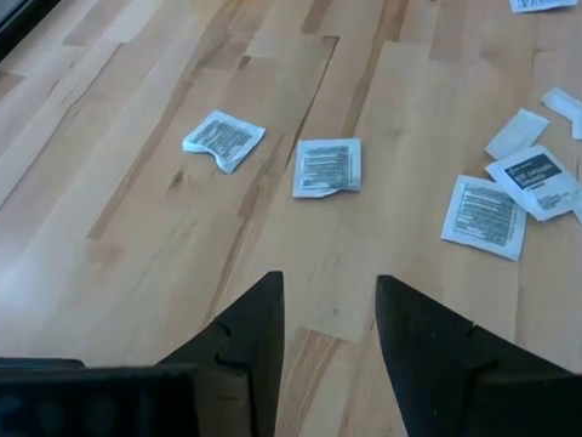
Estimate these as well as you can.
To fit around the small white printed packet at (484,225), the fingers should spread 5.0 centimeters.
